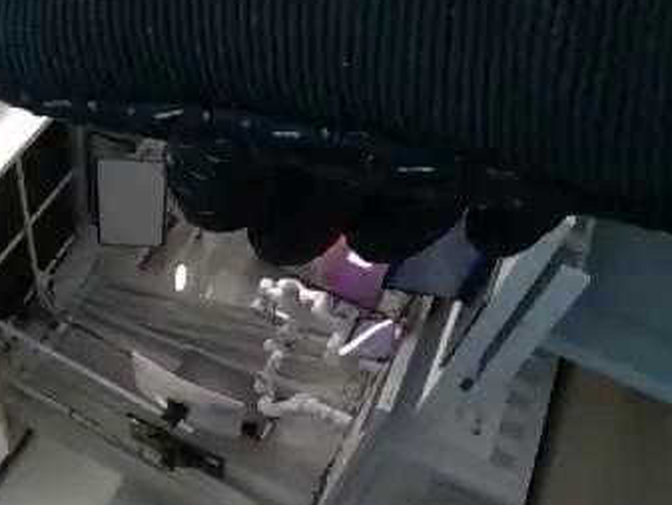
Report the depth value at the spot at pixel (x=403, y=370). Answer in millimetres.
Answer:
3068
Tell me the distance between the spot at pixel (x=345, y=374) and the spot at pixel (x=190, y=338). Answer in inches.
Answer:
37.9
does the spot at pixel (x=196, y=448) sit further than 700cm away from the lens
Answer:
no
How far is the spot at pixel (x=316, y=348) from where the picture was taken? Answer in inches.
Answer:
168.8
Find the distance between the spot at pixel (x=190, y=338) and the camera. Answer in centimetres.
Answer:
458.7
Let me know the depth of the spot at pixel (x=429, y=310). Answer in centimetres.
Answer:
323.8
